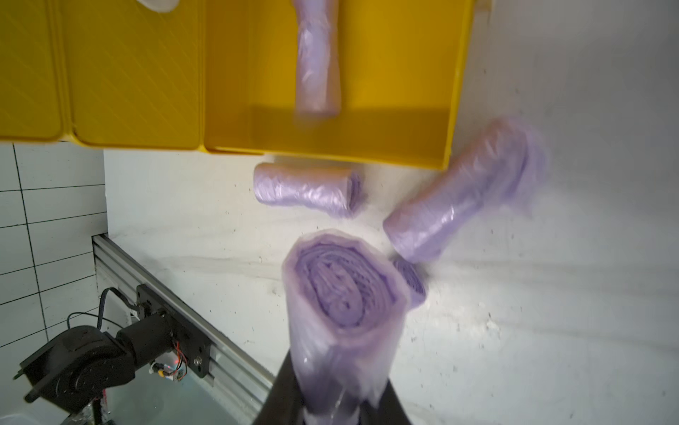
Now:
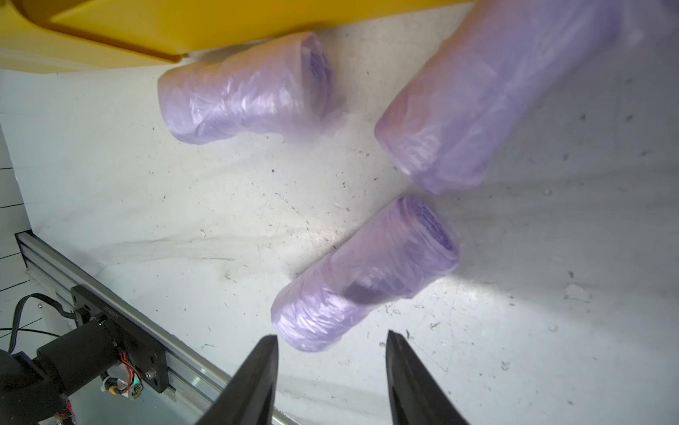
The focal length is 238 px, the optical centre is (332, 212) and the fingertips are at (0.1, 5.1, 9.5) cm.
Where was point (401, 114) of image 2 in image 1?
[396, 221]
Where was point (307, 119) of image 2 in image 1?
[345, 211]
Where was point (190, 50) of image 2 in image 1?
[272, 152]
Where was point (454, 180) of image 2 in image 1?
[421, 258]
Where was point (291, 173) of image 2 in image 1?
[329, 231]
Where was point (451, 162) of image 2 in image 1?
[419, 249]
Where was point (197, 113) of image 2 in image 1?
[279, 193]
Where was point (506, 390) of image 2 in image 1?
[456, 385]
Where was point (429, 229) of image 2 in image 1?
[409, 280]
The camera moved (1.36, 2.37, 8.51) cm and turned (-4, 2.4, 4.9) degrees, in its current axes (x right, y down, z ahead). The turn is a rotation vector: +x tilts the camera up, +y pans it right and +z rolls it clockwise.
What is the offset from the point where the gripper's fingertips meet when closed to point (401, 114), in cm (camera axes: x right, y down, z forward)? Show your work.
In image 1: (396, 221)
Lens distortion: small, but non-square pixels can throw off triangulation
Depth: about 8.8 cm
Right of the camera: about 2.6 cm
Down from the camera: about -3.4 cm
From the fingertips = (right, down, depth) - fingertips = (2.6, -3.4, 8.8) - (0.1, 5.1, 9.5) = (2.5, -8.5, -0.7) cm
Would the fingertips close on that exact spot? no
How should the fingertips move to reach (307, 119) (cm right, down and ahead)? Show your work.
In image 1: (345, 211)
Lens distortion: small, but non-square pixels can throw off triangulation
Depth: about 10.2 cm
Right of the camera: about -1.1 cm
Down from the camera: about -3.7 cm
From the fingertips = (right, down, depth) - fingertips = (-1.1, -3.7, 10.2) - (0.1, 5.1, 9.5) = (-1.2, -8.8, 0.7) cm
Would the fingertips close on that exact spot? no
